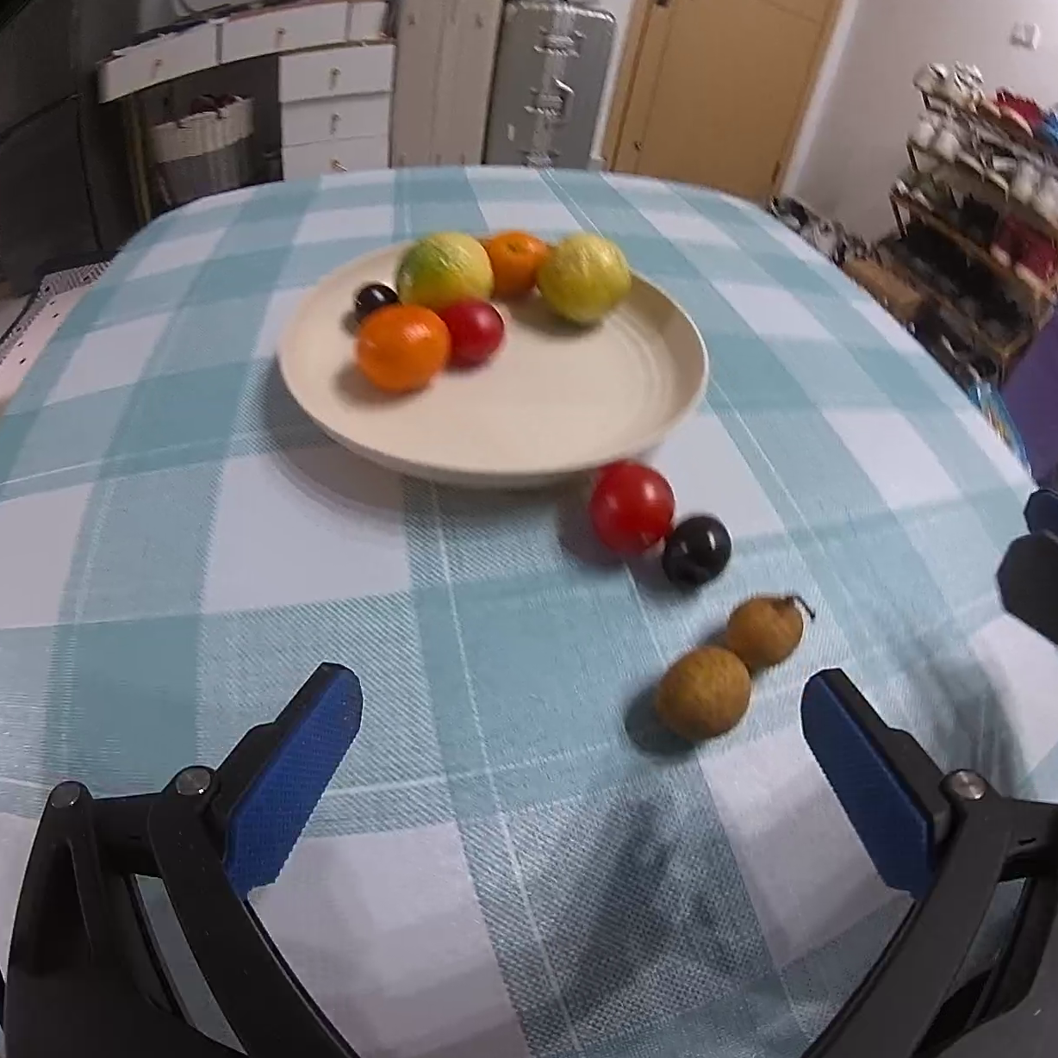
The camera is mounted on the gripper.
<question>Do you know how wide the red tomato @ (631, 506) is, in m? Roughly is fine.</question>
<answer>Around 0.03 m, I'd say.</answer>
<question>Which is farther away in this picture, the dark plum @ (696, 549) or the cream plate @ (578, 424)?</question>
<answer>The cream plate is further.</answer>
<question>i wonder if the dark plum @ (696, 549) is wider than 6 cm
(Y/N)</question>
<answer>N</answer>
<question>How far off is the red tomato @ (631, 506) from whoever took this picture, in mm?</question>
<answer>The depth is 171 mm.</answer>
